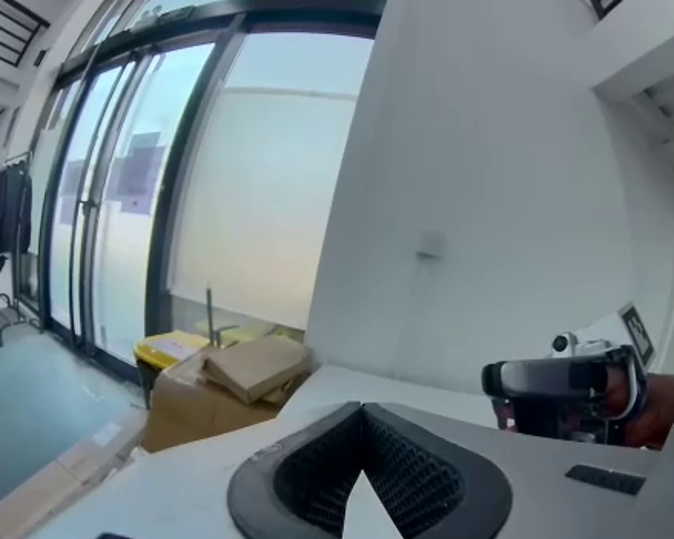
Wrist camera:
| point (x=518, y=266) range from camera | 73.6 centimetres. |
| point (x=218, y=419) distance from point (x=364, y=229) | 72.7 centimetres. |
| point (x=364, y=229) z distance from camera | 78.1 centimetres. |
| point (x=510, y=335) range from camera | 74.1 centimetres. |
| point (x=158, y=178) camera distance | 115.4 centimetres. |
